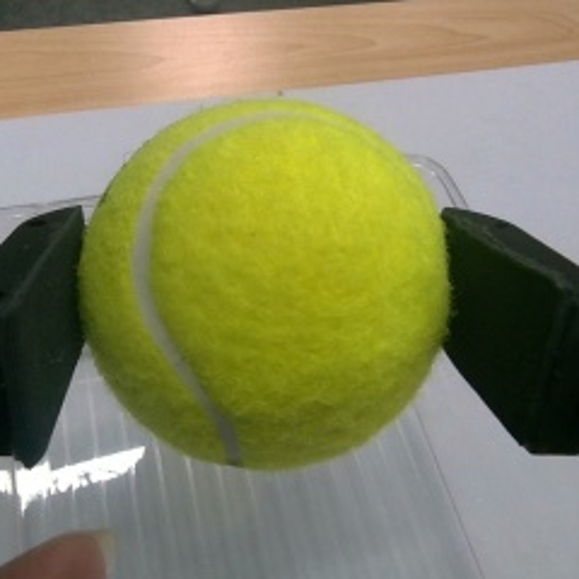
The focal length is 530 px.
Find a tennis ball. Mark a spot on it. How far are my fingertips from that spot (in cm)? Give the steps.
Where the fingertips would meet: at (249, 266), depth ≈ 10.8 cm
Tennis ball: at (264, 285), depth ≈ 8.1 cm
Ahead = object depth − fingertip depth = 8.1 − 10.8 = -2.7 cm
Right of the fingertips ≈ 0.1 cm
Down from the fingertips ≈ 0.4 cm
Total distance = √(ahead² + right² + down²) = √((-2.7)² + 0.1² + 0.4²) = 2.7 cm
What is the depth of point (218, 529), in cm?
17.9
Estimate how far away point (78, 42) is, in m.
0.33
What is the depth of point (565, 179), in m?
0.28
